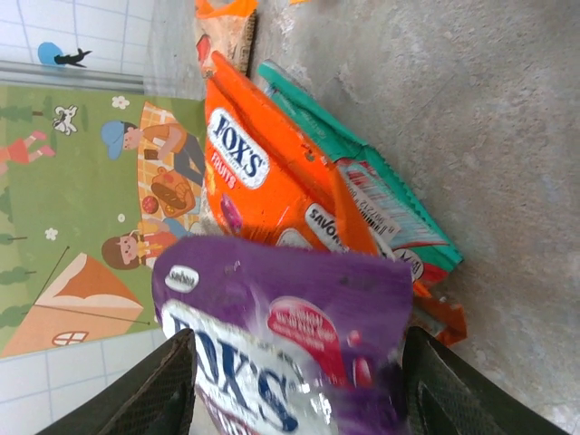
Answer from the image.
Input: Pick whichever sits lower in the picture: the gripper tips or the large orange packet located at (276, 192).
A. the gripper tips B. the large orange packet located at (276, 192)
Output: A.
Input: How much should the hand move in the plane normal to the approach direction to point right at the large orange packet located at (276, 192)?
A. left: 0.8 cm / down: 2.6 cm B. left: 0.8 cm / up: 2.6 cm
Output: B.
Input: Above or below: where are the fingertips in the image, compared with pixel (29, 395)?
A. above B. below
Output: A.
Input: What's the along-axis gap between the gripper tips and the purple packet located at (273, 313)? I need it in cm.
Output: 0.9 cm.
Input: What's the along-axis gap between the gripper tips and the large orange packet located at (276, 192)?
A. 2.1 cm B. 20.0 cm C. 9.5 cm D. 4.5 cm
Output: D.
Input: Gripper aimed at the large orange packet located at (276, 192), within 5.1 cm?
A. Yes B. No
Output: A.
